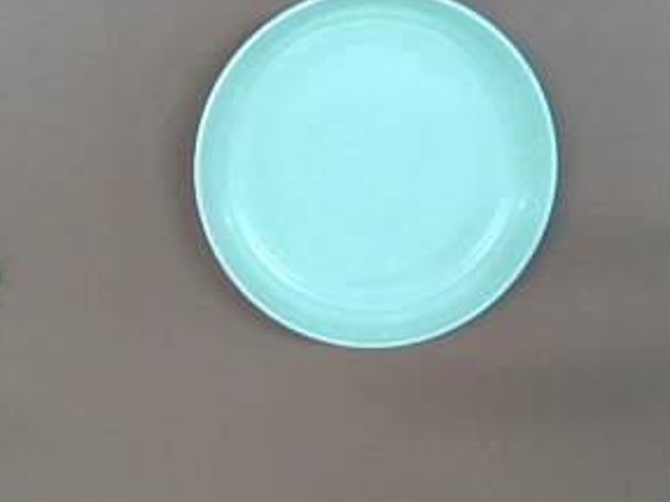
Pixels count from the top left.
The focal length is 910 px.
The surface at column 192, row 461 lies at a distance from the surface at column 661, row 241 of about 314 millimeters.
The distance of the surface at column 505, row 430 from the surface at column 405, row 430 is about 63 millimeters.
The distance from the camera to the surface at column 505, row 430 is 563 millimeters.
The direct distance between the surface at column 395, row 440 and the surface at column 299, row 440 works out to 60 millimeters.
